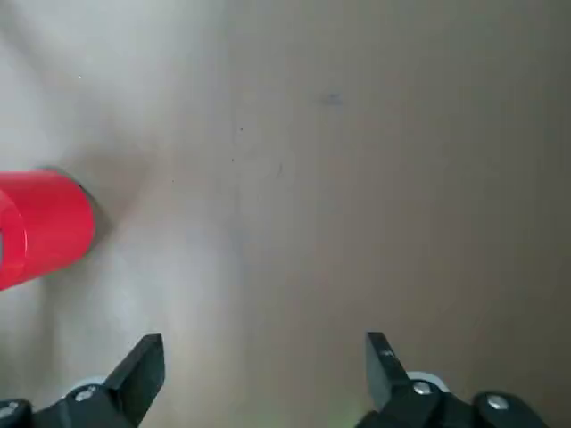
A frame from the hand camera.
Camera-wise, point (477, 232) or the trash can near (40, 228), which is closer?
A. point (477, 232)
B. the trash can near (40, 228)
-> B
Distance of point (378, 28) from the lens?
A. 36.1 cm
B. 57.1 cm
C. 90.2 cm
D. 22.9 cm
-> B
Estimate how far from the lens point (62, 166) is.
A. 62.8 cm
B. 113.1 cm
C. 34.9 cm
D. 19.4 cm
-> A
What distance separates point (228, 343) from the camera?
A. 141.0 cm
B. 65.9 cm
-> B
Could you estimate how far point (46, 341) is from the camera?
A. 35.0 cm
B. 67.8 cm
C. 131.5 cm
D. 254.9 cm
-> B
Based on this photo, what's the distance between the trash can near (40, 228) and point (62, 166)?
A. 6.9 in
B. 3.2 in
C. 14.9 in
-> A
